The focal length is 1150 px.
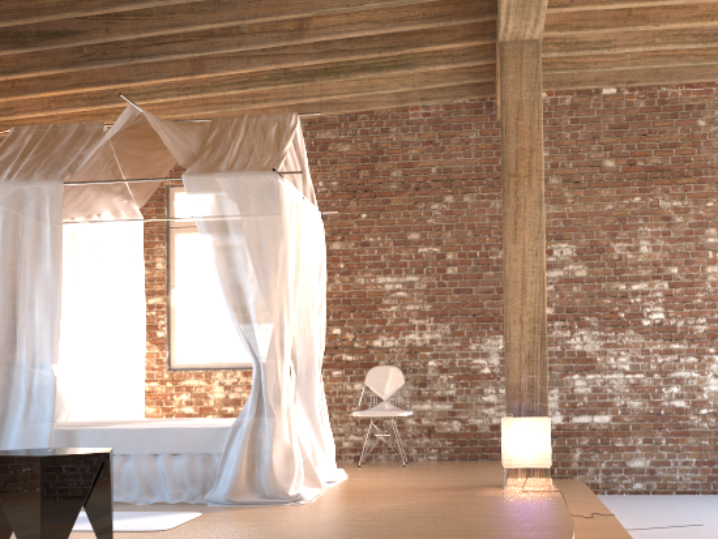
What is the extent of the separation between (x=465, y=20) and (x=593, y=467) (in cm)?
431

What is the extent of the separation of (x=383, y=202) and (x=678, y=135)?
272cm

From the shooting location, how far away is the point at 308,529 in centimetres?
589

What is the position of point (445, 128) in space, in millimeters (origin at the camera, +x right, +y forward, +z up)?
(797, 10885, 1304)

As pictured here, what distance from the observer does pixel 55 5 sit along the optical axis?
7.63m

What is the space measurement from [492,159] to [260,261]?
13.2ft

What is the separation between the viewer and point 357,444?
421 inches

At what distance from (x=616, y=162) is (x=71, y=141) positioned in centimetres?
504

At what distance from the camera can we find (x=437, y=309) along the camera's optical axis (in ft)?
35.2

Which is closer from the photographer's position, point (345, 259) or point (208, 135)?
point (208, 135)

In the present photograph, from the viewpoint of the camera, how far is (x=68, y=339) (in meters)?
9.38

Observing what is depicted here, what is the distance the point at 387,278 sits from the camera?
35.5 ft

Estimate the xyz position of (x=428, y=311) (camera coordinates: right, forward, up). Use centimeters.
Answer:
(65, 1074, -39)

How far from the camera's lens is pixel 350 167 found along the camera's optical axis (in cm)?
1095

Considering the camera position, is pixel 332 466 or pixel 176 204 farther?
pixel 176 204

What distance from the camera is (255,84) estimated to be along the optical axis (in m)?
9.85

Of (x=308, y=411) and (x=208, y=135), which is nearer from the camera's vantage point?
(x=208, y=135)

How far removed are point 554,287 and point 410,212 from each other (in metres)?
1.50

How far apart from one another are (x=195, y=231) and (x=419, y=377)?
8.52 feet

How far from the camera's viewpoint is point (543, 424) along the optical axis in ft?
24.9

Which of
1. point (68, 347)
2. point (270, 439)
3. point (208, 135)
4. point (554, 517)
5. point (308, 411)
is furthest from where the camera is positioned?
point (68, 347)

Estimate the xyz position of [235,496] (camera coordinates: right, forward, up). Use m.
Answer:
(-0.76, 7.04, -1.41)

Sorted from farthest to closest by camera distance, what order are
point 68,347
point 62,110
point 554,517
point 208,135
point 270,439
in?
point 62,110 > point 68,347 > point 208,135 > point 270,439 > point 554,517
